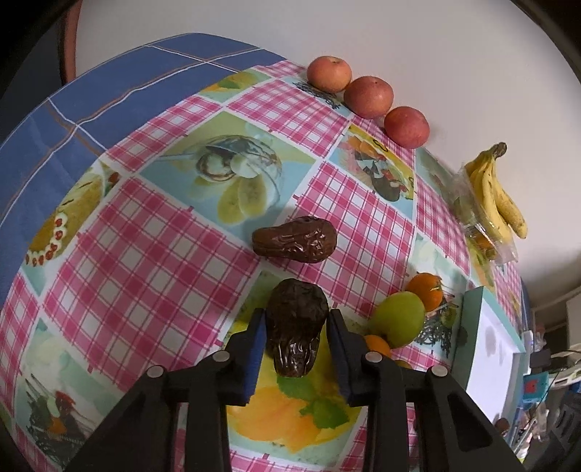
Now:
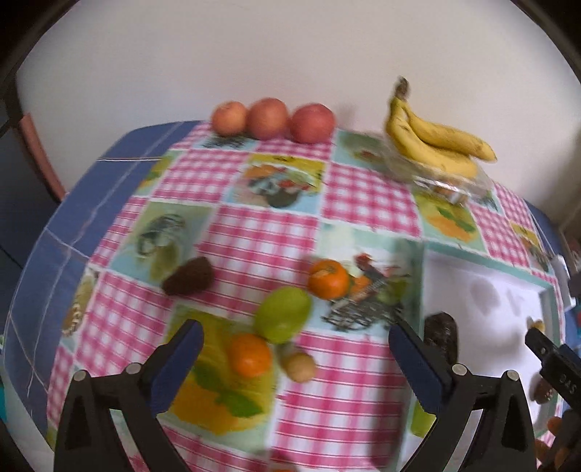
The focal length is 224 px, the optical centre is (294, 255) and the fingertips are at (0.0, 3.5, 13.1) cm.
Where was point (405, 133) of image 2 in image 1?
[488, 186]
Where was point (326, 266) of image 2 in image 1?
[435, 281]
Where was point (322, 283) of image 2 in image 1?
[429, 296]
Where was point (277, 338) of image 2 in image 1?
[398, 344]
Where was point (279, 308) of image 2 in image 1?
[416, 312]
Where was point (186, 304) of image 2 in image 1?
[277, 273]
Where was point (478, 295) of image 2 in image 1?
[487, 339]
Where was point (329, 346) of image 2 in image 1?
[410, 355]
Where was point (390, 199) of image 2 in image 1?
[454, 232]
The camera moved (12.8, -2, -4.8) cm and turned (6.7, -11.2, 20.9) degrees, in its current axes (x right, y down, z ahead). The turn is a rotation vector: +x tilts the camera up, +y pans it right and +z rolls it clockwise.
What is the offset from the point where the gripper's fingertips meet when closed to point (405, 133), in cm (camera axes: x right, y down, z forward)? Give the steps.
Match in image 1: (488, 186)
Lens distortion: too large to triangulate
Depth by eye: about 22.8 cm
Right of the camera: about 14.1 cm
Down from the camera: about -15.5 cm
Offset = (right, down, depth) - fingertips = (14.1, -15.5, 22.8) - (0.0, 3.5, 13.1) = (14.1, -19.0, 9.7) cm
Between the fingers? no
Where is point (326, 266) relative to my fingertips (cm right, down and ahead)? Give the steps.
Match in image 1: (435, 281)
Lens distortion: too large to triangulate
Depth by eye: about 18.5 cm
Right of the camera = (x - centre x) * depth / focal length = (326 - 294) * 18.5 / 224 = 2.6 cm
Down from the camera = (y - centre y) * depth / focal length = (266 - 255) * 18.5 / 224 = 0.9 cm
Offset = (right, down, depth) - fingertips = (2.6, 0.9, 18.5) - (0.0, 3.5, 13.1) = (2.6, -2.6, 5.4) cm
Between the fingers? no
